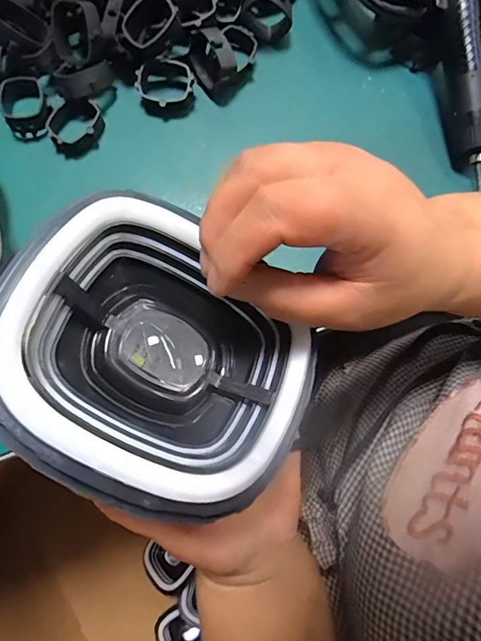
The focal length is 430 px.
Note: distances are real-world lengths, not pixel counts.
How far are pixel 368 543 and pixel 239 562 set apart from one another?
0.085 m

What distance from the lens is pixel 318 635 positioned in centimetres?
24.8

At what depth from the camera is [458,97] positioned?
14.57 inches

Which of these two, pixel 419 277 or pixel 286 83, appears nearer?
pixel 419 277

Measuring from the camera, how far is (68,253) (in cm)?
18.6

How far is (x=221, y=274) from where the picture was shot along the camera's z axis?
164 millimetres

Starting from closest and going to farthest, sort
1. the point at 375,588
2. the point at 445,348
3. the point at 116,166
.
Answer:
the point at 375,588 → the point at 445,348 → the point at 116,166

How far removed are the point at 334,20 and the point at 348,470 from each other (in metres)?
0.418

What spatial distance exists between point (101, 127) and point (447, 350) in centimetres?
35.6

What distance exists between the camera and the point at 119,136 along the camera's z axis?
0.392 m

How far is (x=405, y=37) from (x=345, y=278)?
33.7cm

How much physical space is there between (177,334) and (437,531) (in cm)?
16.8

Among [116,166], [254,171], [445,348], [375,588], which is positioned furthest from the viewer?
[116,166]

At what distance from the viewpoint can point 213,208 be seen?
6.74 inches

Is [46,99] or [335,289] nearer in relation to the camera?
[335,289]

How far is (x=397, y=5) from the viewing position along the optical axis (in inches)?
14.70

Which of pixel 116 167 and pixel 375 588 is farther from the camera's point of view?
pixel 116 167

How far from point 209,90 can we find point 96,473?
0.363m

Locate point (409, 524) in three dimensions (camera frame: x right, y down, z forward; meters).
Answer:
(0.094, 0.113, 0.238)

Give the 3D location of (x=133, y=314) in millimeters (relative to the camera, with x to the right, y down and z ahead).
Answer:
(-50, -3, 199)

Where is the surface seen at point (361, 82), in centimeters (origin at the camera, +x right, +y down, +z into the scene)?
(11.5, -22.6, 41.1)

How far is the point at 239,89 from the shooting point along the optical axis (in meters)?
0.407

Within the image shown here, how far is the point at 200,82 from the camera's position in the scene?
15.83 inches
